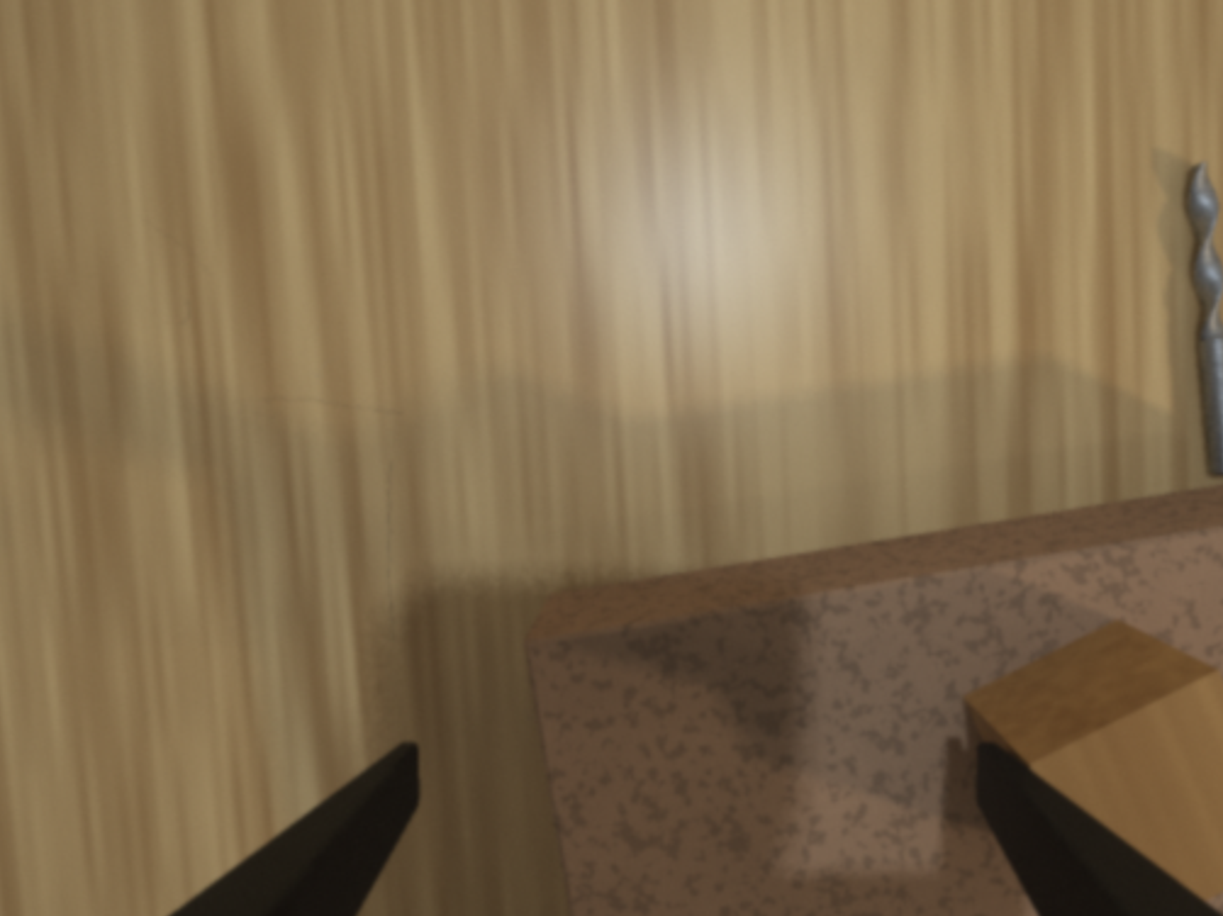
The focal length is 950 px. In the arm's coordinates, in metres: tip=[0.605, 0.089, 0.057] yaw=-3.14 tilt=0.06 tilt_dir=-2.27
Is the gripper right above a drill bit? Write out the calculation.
Drill bit: at (1214, 330)
Going straight down, the gripper lands at: (696, 734)
Gap right in the picture ≈ 0.108 m
Gap up in the picture ≈ 0.072 m
Picture right, in the arm's axes = (cos(yaw), sin(yaw)) = (cos(-3.14), sin(-3.14)) = (-1.000, -0.002)
Picture up, in the arm's axes = (-sin(yaw), cos(yaw)) = (0.002, -1.000)
Move = gap right * picture right + gap up * picture up = 0.108 * (-1.000, -0.002) + 0.072 * (0.002, -1.000) = (-0.108, -0.072) m
Goal = tip + move = (0.605, 0.089) + (-0.108, -0.072) = (0.497, 0.017) m
Length of the move = sqrt((-0.108)^2 + (-0.072)^2) = 0.130 m
Lined up (within 0.02 m)? 0.130 >= 0.02, so no
